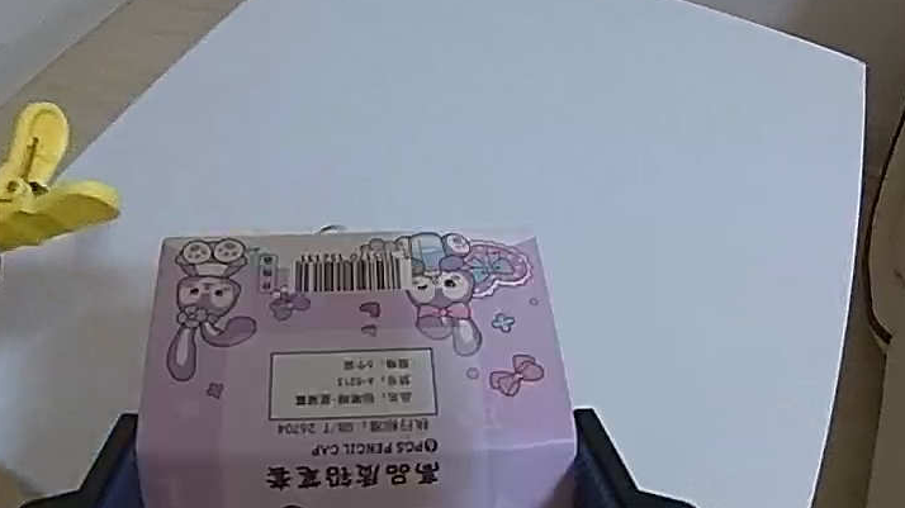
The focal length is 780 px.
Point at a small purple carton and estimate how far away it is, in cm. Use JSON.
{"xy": [354, 407], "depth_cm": 10.9}
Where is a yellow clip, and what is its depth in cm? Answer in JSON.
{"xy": [23, 212], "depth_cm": 15.3}
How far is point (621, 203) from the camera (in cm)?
31.5
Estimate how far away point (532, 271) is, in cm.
12.5
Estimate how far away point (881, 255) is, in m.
0.761
